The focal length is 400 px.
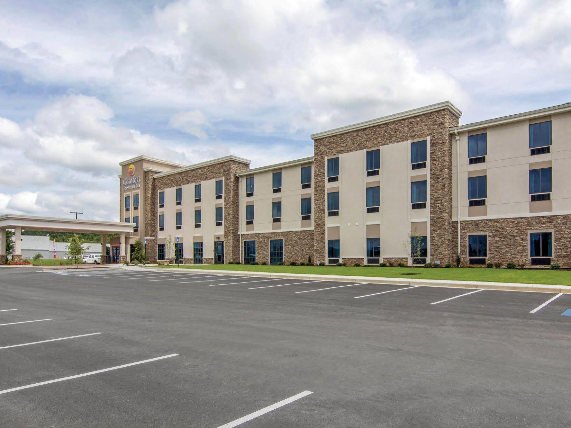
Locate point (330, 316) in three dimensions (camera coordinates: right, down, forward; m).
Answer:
(1.19, 2.73, 10.63)

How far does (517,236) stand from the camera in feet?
87.3

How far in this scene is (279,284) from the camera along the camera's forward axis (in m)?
20.0

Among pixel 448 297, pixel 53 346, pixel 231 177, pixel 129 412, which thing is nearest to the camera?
pixel 129 412

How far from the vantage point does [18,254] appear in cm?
4902

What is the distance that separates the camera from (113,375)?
5881 mm

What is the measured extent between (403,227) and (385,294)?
1657 centimetres

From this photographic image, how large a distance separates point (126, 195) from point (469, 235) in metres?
47.1

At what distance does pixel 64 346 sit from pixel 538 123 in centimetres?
2934

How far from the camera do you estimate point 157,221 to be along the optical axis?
178 ft

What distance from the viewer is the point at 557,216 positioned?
25133 millimetres

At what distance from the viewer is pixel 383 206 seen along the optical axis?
32188 millimetres

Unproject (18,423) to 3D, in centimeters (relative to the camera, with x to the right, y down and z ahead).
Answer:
(-284, 223, 432)

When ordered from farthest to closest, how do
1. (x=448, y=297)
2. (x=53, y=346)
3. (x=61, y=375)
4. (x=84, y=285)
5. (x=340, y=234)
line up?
(x=340, y=234) → (x=84, y=285) → (x=448, y=297) → (x=53, y=346) → (x=61, y=375)

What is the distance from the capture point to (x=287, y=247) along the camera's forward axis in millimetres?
39660

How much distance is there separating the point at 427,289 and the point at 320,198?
795 inches

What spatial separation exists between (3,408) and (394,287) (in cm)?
1565

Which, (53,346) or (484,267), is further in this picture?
(484,267)

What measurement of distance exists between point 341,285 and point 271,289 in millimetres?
3708

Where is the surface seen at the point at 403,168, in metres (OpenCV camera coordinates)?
(9.24, -3.56, 31.13)

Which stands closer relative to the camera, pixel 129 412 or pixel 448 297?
pixel 129 412

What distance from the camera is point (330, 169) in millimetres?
35987

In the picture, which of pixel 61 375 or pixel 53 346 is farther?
pixel 53 346
